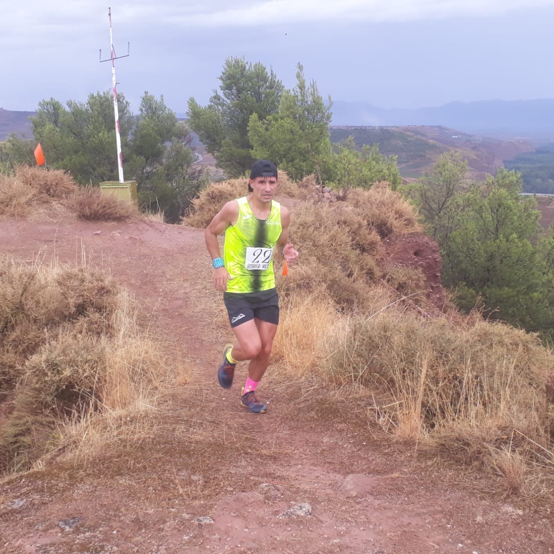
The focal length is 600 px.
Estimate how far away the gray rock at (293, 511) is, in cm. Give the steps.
Endpoints: (279, 514), (311, 511)
Actual size ~ 15.5 cm
Size in the image = sqrt((311 - 279)**2 + (514 - 511)**2) = 32 px
Depth = focal length * actual size / size in the image = 600 * 15.5 / 32 = 290.6 cm
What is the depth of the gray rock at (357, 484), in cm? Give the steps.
Endpoints: (339, 488), (376, 483)
Actual size ~ 20.3 cm
Size in the image = sqrt((376 - 339)**2 + (488 - 483)**2) = 37 px
Depth = focal length * actual size / size in the image = 600 * 20.3 / 37 = 329.2 cm
